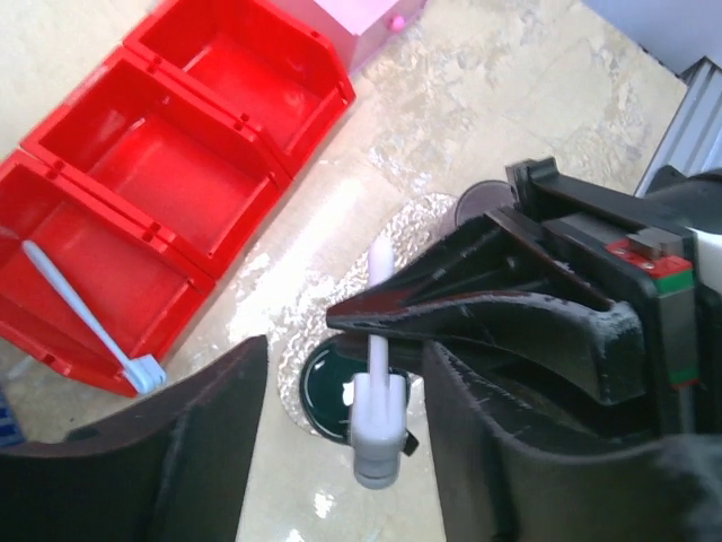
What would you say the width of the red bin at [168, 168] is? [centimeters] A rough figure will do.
12 cm.
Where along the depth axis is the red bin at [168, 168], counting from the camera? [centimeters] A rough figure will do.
44 cm.
